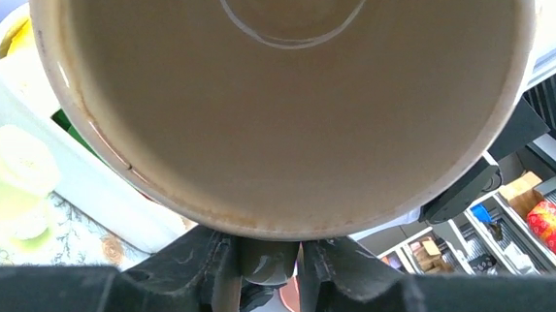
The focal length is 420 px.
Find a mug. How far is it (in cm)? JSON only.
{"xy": [285, 47], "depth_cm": 12.9}
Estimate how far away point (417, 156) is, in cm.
9.6
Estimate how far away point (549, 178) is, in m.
4.028
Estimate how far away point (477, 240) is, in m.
3.940
